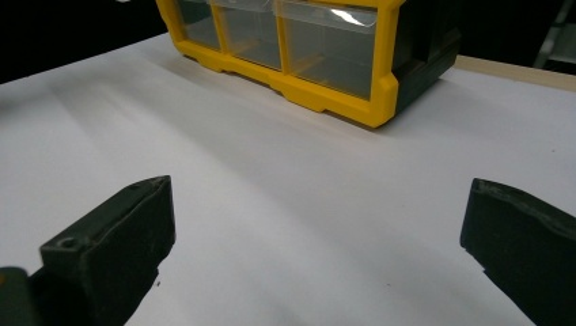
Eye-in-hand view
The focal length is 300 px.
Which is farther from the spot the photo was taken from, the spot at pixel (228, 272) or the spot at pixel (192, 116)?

spot at pixel (192, 116)

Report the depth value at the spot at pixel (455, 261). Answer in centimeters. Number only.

17.6

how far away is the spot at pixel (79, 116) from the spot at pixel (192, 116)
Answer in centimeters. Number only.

15.8

